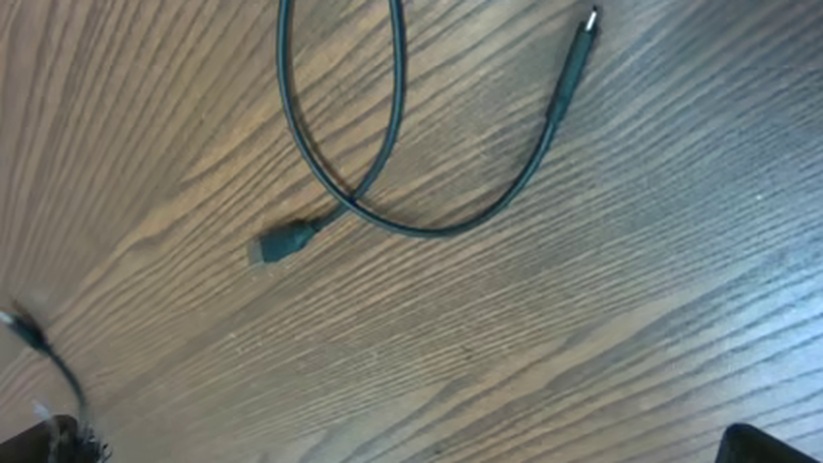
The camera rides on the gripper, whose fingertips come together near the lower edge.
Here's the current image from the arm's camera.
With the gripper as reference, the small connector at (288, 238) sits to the left.
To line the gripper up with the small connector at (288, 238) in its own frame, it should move 2.5 in to the left and 2.6 in down.
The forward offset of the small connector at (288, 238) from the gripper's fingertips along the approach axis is 8.3 in.
